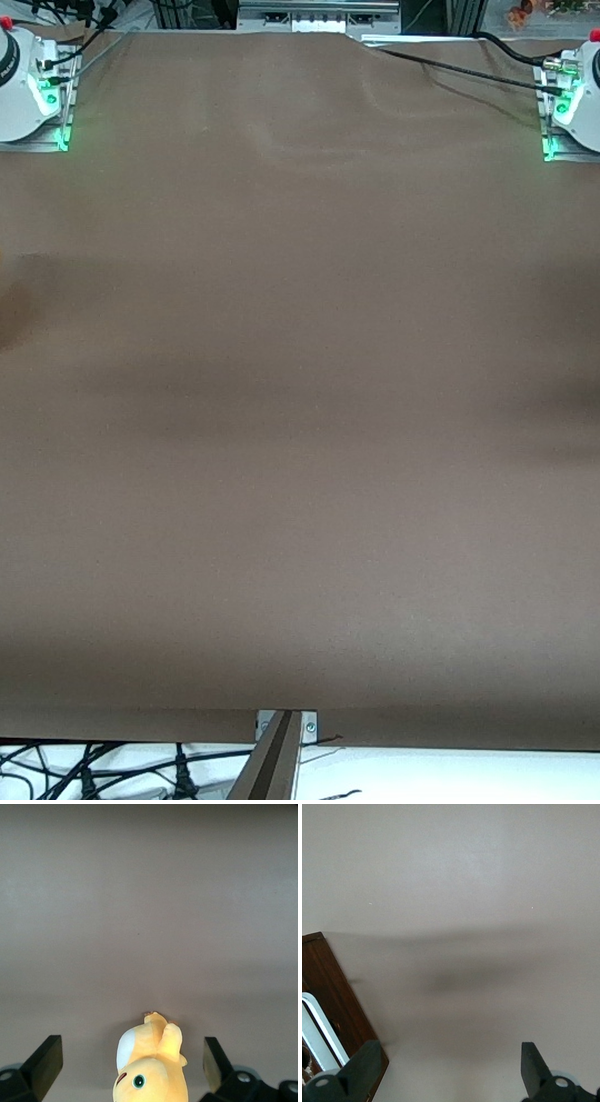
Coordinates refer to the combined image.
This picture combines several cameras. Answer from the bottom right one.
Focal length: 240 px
Input: Camera-wise, the white bar handle @ (x=312, y=1026) or the surface at (x=341, y=851), which is closer? Reply in plain English.
Output: The white bar handle @ (x=312, y=1026).
Input: How far away from the viewer does the surface at (x=495, y=929) sit? Reply in plain English.
Output: The camera is 49.9 centimetres from the surface at (x=495, y=929).
Input: Which one is less deep in the scene, the surface at (x=542, y=1043) or the surface at (x=470, y=827)? Reply in plain English.
Output: the surface at (x=470, y=827)
Input: Give the depth of the surface at (x=542, y=834) relative to the camera. Reply in plain English.
Output: Approximately 44.4 centimetres.
